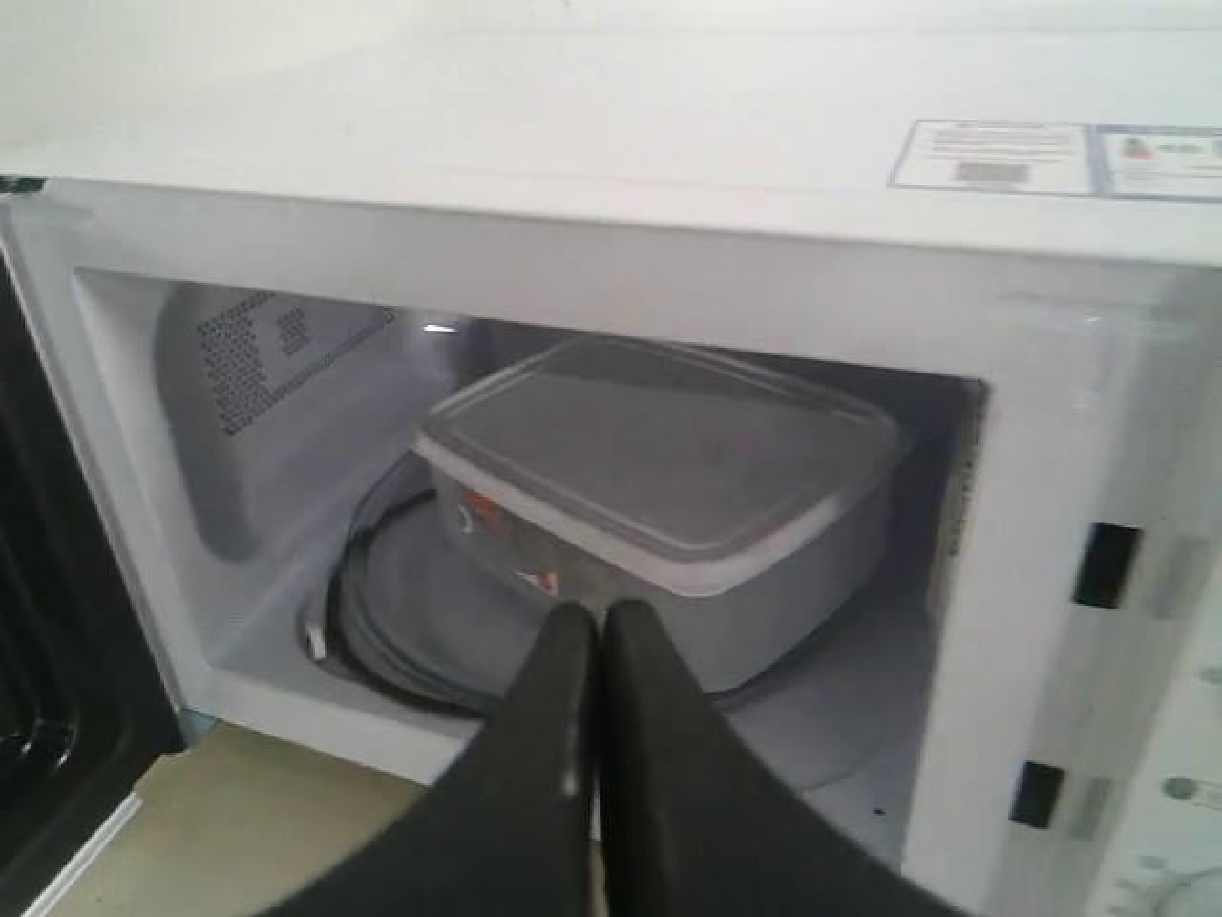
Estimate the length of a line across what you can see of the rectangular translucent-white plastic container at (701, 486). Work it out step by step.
Real span ≈ 19.9 cm
Edge pixels: (477, 384), (859, 584)
Span in the image = sqrt((859 - 477)^2 + (584 - 384)^2) = 431 px
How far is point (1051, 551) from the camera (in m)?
0.219
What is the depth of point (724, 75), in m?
0.377
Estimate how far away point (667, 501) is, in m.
0.350
